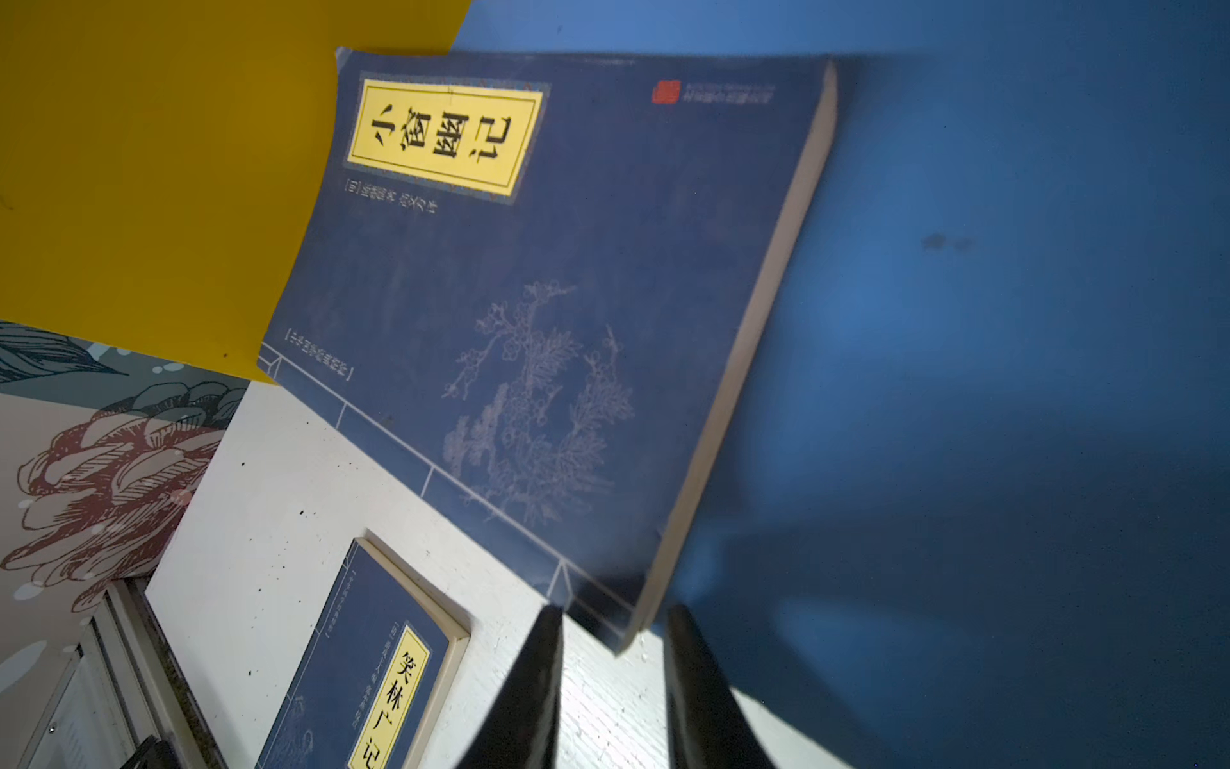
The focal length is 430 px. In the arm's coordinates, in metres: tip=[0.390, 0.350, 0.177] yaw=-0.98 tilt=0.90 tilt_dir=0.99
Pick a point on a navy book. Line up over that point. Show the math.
Navy book: pixel (533, 299)
Going straight down, the gripper lands at: (608, 624)
Error right in the image ≈ -0.018 m
Error up in the image ≈ 0.074 m
Image right, in the arm's axes = (cos(yaw), sin(yaw)) = (cos(-0.98), sin(-0.98)) = (0.557, -0.830)
Image up, in the arm's axes = (-sin(yaw), cos(yaw)) = (0.830, 0.557)
Move = error right * image right + error up * image up = -0.018 * (0.557, -0.830) + 0.074 * (0.830, 0.557) = (0.051, 0.056) m
Target = tip + move = (0.390, 0.350) + (0.051, 0.056) = (0.441, 0.406) m
Distance to move = sqrt(0.051^2 + 0.056^2) = 0.076 m
Lined up to begin with (within 0.02 m)? 0.076 >= 0.02, so no
